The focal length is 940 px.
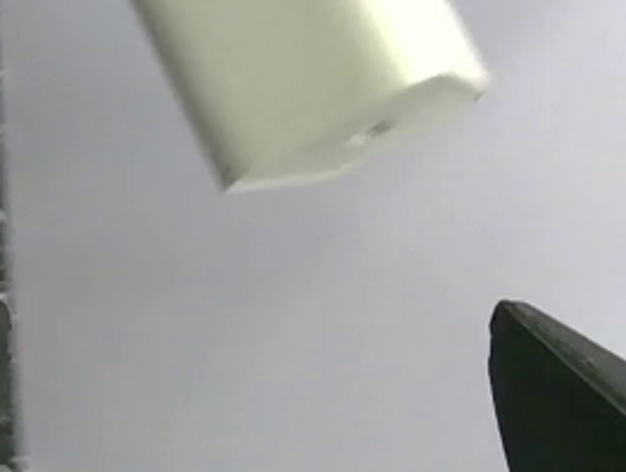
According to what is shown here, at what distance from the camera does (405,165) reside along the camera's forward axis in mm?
774

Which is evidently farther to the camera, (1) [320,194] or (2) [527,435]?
(1) [320,194]

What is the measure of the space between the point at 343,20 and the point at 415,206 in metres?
0.67

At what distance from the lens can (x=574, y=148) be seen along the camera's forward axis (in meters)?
0.75

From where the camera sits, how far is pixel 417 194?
0.77 m

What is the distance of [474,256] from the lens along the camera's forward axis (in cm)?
74.1

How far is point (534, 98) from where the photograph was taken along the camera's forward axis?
0.77 metres

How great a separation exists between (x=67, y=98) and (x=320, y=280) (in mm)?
309

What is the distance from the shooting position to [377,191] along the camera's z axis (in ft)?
2.54

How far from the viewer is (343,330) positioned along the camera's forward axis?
748 mm

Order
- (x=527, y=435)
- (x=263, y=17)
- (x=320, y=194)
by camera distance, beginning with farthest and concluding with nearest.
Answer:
(x=320, y=194) → (x=527, y=435) → (x=263, y=17)

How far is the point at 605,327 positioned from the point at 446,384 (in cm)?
12.5

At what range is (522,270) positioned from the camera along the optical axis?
730 mm

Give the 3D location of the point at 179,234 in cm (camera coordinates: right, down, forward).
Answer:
(-11.6, -0.1, 80.3)

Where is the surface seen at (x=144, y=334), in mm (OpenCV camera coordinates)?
(-144, 83, 786)

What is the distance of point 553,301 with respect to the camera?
2.357 ft

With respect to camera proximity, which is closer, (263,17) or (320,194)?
(263,17)

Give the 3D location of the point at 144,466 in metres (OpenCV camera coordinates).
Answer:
(-0.137, 0.185, 0.754)

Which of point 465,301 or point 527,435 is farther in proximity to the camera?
point 465,301

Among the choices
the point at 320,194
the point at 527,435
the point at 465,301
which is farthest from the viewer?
the point at 320,194

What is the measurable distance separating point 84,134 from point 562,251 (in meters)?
0.44

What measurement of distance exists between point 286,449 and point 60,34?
0.46 metres

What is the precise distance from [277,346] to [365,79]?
667 mm
